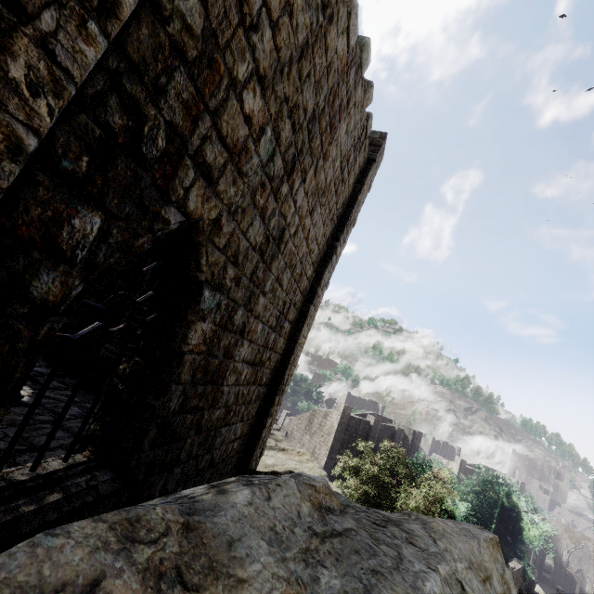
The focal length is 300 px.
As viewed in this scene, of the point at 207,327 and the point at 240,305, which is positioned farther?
the point at 240,305

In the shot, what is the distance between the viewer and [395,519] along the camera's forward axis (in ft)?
10.6

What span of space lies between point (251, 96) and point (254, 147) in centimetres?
59

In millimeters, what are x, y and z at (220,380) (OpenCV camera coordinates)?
(-1415, 1535, 5488)

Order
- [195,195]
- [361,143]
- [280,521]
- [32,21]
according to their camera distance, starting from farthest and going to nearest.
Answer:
1. [361,143]
2. [195,195]
3. [280,521]
4. [32,21]

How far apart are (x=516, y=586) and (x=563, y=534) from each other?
3845cm

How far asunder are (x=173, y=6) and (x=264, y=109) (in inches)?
67.7

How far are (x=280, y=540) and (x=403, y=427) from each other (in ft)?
176

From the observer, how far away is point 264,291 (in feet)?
20.1

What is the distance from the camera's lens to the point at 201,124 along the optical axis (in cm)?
295

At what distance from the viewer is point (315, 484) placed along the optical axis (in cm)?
295

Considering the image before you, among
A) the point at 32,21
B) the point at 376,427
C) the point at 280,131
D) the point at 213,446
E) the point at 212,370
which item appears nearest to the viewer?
the point at 32,21

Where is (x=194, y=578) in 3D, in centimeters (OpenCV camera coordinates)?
(-52, 142, 150)

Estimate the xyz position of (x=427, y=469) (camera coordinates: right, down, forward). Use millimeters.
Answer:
(12973, 17128, 29547)

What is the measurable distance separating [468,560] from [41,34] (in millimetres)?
5031

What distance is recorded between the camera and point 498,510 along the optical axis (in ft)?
108

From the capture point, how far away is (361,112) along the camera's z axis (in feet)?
26.3

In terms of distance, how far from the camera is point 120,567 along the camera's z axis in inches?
53.5

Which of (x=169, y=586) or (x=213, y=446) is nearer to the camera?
(x=169, y=586)

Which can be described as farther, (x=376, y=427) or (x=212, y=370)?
(x=376, y=427)

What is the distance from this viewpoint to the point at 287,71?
13.2ft

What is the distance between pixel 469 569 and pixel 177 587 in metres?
2.85

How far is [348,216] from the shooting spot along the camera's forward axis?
1014 cm
